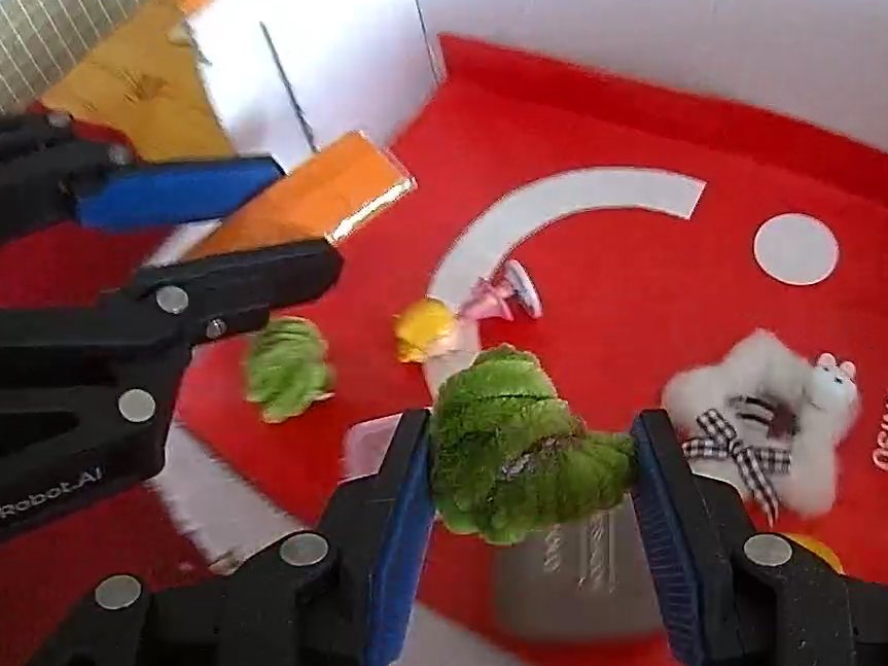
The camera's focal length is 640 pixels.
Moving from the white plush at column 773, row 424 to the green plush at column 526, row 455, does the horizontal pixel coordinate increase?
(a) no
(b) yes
a
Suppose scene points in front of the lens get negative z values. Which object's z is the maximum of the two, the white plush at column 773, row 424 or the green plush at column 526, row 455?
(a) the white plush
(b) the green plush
b
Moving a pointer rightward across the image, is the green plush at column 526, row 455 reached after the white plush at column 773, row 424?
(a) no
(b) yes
a
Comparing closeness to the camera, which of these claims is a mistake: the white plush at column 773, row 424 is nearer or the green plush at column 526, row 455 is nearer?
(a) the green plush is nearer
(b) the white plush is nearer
b
